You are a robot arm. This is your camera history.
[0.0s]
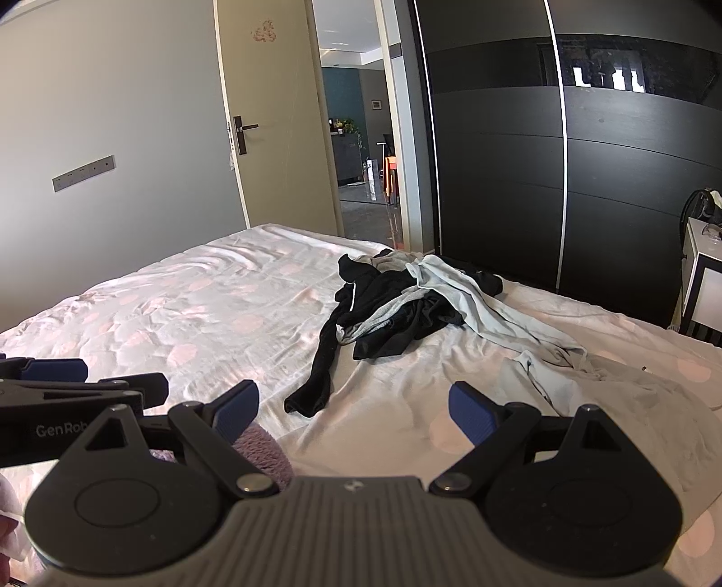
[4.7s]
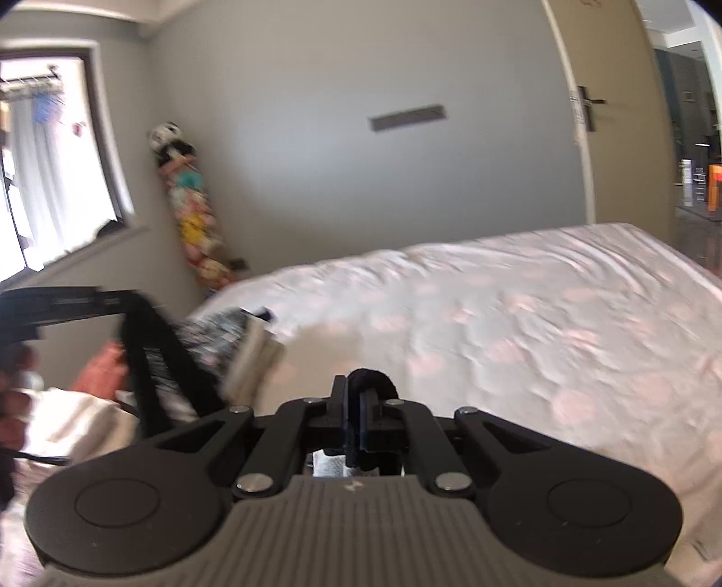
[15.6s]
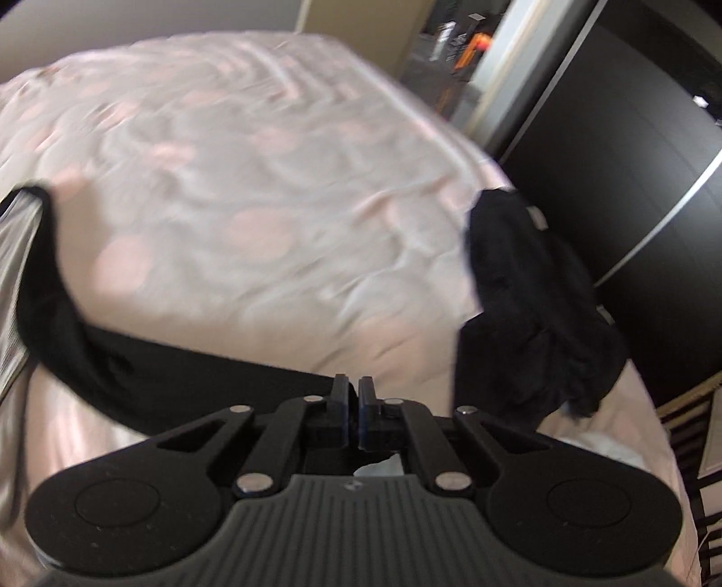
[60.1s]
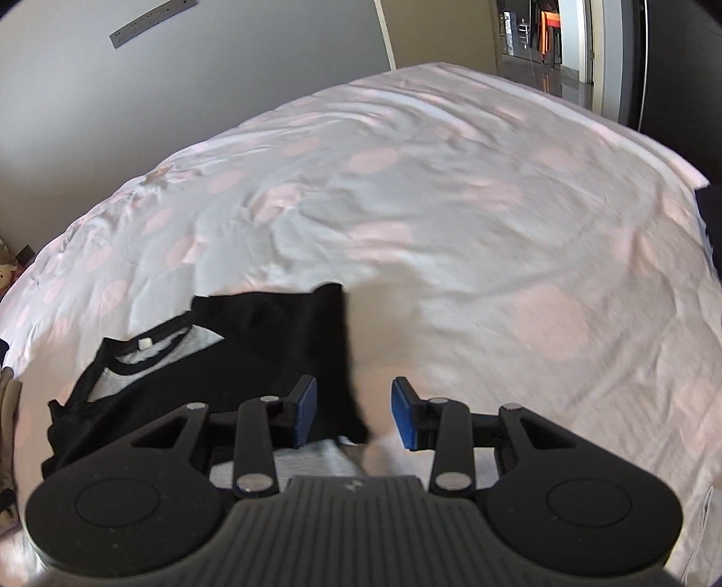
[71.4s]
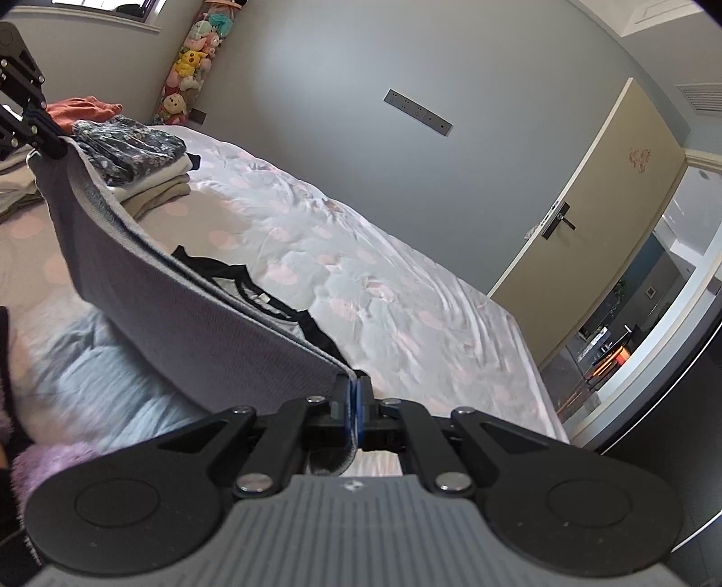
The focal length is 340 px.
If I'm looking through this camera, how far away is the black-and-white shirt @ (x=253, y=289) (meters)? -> 0.593 meters.
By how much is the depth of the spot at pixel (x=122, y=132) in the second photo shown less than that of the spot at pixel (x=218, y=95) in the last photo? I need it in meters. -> 0.253 meters.
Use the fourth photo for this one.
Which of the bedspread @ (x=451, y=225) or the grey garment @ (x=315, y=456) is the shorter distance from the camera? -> The grey garment.
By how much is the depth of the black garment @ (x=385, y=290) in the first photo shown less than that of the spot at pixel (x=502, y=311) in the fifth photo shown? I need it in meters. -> 0.677 meters.
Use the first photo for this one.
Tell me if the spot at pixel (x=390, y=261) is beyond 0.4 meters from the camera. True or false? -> True.
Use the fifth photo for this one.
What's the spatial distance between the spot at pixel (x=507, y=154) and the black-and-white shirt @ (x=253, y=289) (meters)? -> 1.824 meters.
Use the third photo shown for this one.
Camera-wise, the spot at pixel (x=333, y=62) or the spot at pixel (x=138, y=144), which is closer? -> The spot at pixel (x=138, y=144).
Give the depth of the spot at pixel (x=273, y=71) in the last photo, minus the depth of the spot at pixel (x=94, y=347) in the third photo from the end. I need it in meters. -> 1.544 meters.
